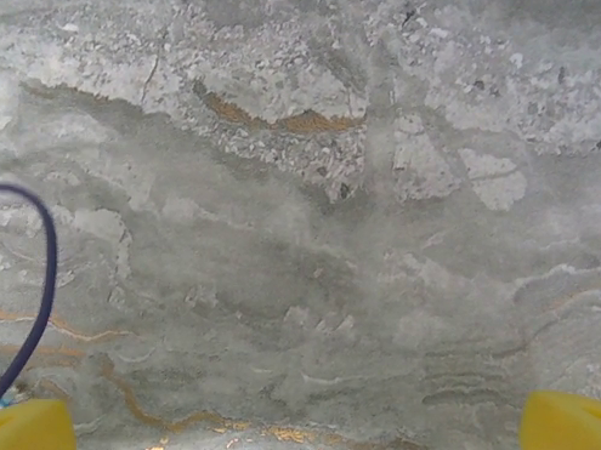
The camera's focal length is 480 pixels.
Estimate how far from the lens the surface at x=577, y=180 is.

108 mm

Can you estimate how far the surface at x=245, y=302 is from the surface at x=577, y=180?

81 mm

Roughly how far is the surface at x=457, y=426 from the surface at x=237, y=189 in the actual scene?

75 mm

